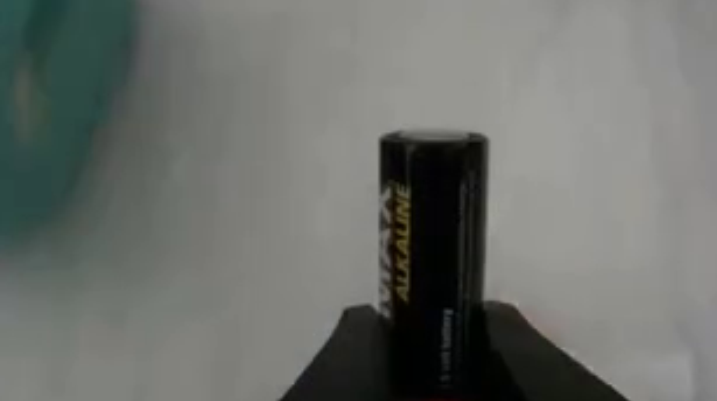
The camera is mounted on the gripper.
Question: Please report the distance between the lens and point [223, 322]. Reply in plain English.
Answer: From the viewpoint of this photo, point [223, 322] is 174 mm away.

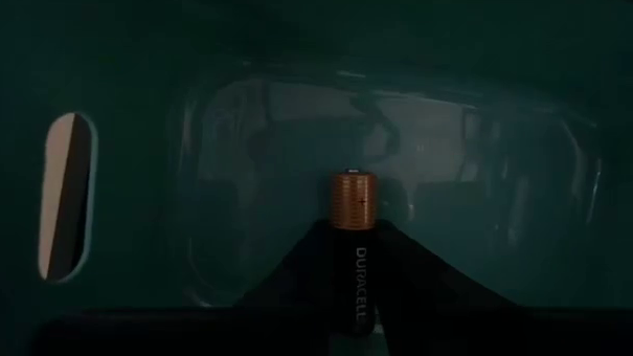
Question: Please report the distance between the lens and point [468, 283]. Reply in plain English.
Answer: From the viewpoint of this photo, point [468, 283] is 66 mm away.

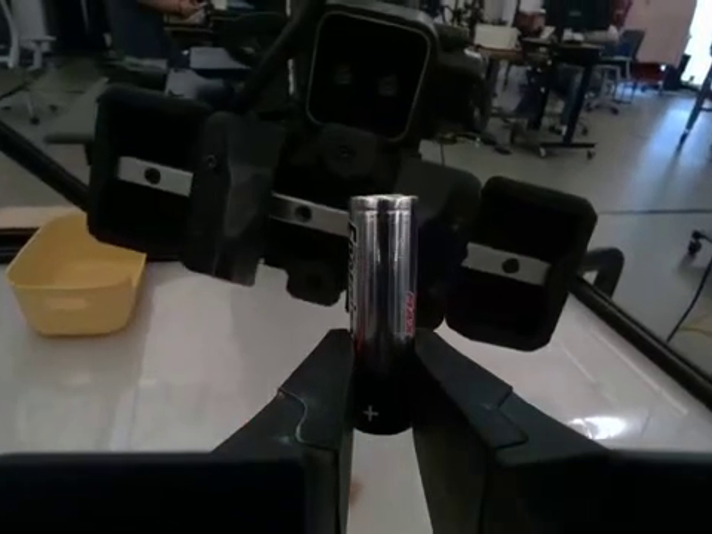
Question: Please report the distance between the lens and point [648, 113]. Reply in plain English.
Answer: From the viewpoint of this photo, point [648, 113] is 5720 mm away.

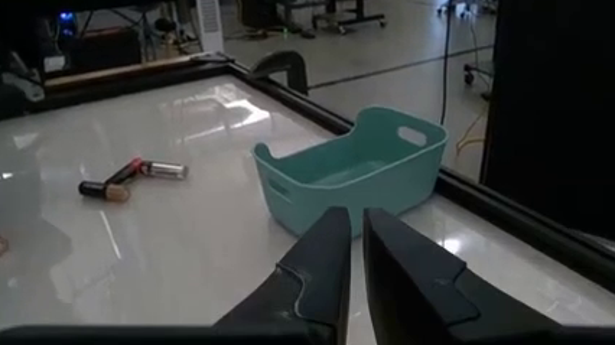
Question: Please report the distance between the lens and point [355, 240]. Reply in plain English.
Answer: From the viewpoint of this photo, point [355, 240] is 94 mm away.

